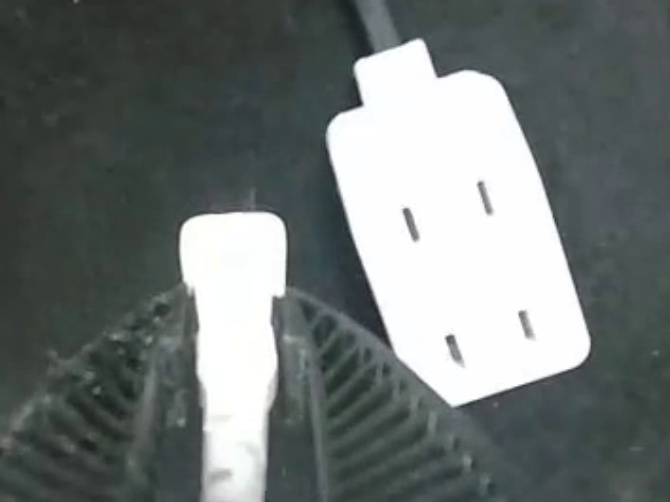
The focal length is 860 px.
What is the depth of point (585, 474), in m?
0.163
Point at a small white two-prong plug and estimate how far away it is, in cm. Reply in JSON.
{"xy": [229, 260], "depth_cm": 12.8}
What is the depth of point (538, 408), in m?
0.159
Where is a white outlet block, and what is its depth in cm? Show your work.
Pixel: (457, 228)
Edge pixels: (393, 47), (507, 389)
Size in the image = sqrt((507 - 393)**2 + (389 - 47)**2) = 360 px
Actual size ~ 5.7 cm
Depth = focal length * actual size / size in the image = 860 * 5.7 / 360 = 13.6 cm
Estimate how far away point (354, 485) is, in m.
0.092
